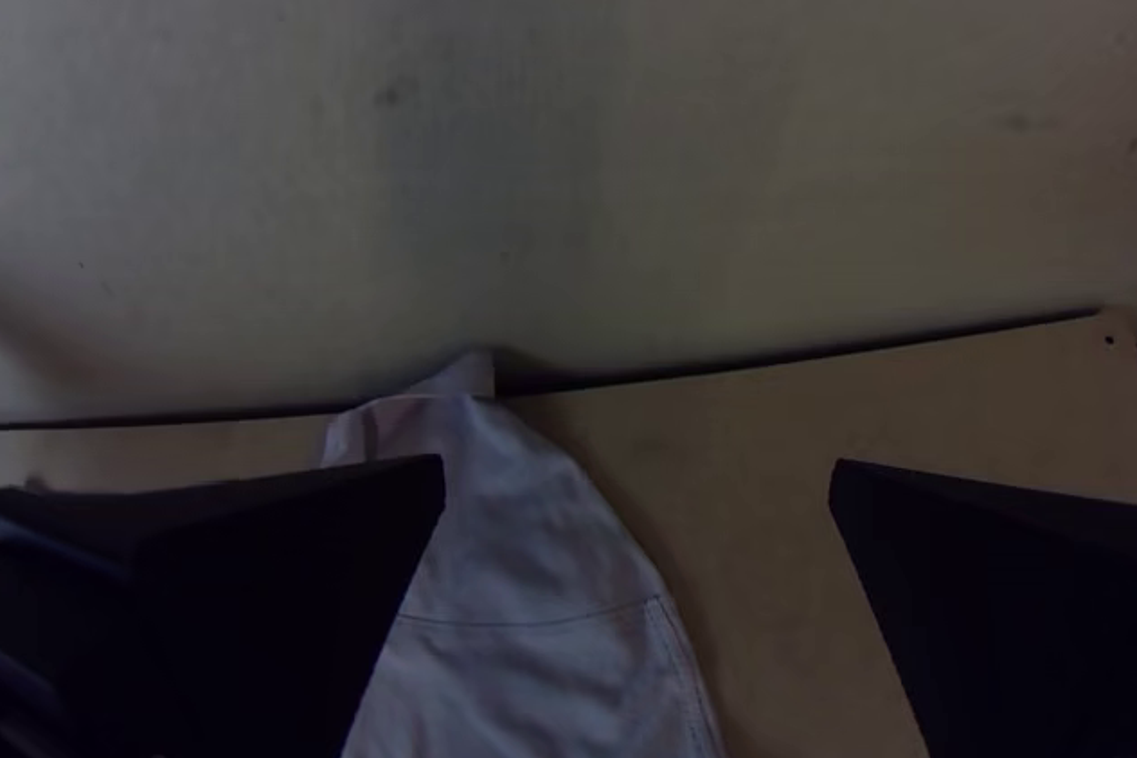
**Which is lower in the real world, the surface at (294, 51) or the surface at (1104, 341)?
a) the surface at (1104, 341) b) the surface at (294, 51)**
a)

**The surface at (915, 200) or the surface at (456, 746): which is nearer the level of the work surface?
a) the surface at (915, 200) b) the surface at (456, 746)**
b)

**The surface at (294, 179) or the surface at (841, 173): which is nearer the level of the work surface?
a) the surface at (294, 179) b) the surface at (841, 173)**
b)

